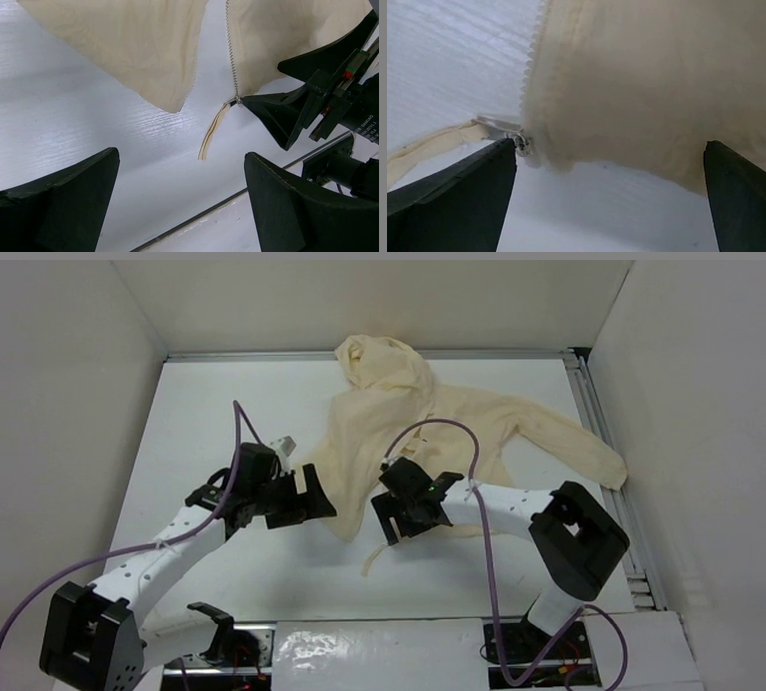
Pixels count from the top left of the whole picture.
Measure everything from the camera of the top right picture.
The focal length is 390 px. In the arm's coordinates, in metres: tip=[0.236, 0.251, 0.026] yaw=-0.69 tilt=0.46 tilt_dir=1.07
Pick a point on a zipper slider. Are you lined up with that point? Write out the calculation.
Zipper slider: pixel (522, 140)
Where the gripper would land: (612, 130)
Gap right in the image: about -0.039 m
Gap up in the image: about -0.006 m
Image right, in the arm's axes = (cos(yaw), sin(yaw)) = (cos(-0.69), sin(-0.69)) = (0.771, -0.637)
Image up, in the arm's axes = (-sin(yaw), cos(yaw)) = (0.637, 0.771)
Move = gap right * image right + gap up * image up = -0.039 * (0.771, -0.637) + (-0.006) * (0.637, 0.771) = (-0.034, 0.020) m
New position = tip + move = (0.236, 0.251) + (-0.034, 0.020) = (0.202, 0.271) m
Distance to move = sqrt((-0.034)^2 + 0.020^2) = 0.039 m
Lined up (within 0.02 m)? 0.039 >= 0.02, so no
